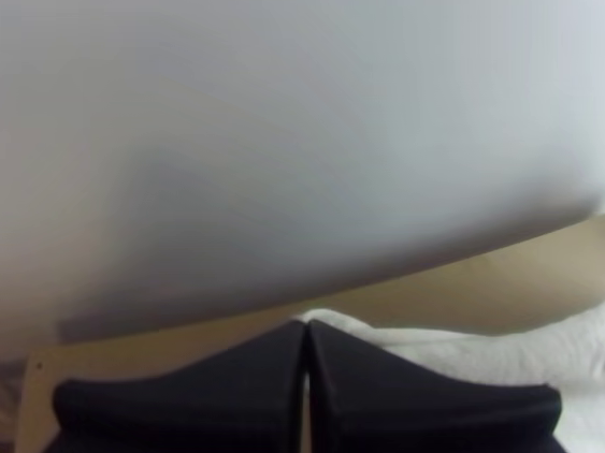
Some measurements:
farther from viewpoint the spot at x=113, y=368 vs the spot at x=128, y=209: The spot at x=128, y=209.
farther object (the spot at x=231, y=143 | the spot at x=69, y=324): The spot at x=69, y=324.
distance between the spot at x=69, y=324 and the spot at x=395, y=146: 57 cm.
measured distance the spot at x=128, y=209 to the spot at x=231, y=143: 15 cm.
nearer the camera, the spot at x=486, y=273 or the spot at x=1, y=89: The spot at x=1, y=89.
depth to the spot at x=395, y=146: 46 cm.
point-to-point distance the spot at x=113, y=368–the spot at x=486, y=273: 46 cm.
